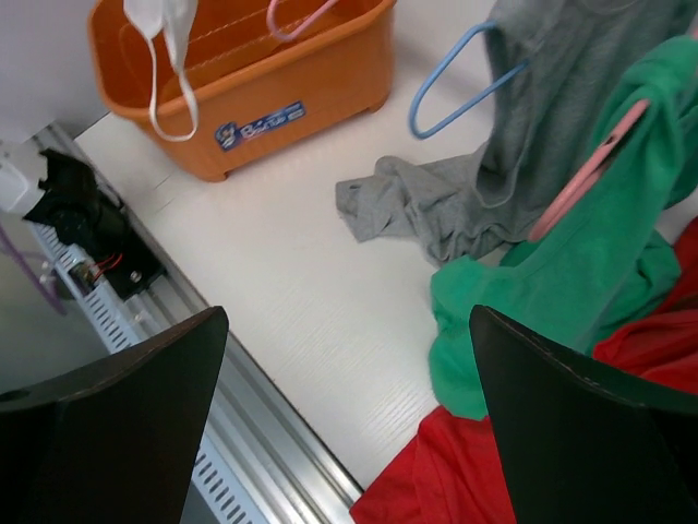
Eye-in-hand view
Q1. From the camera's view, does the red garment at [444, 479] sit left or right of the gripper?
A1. right

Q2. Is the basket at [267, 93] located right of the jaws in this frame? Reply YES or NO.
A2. NO.

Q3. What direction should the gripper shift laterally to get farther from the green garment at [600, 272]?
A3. left

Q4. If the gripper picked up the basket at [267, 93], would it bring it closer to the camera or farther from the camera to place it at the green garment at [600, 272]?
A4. closer

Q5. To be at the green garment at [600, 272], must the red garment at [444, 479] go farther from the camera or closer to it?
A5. closer

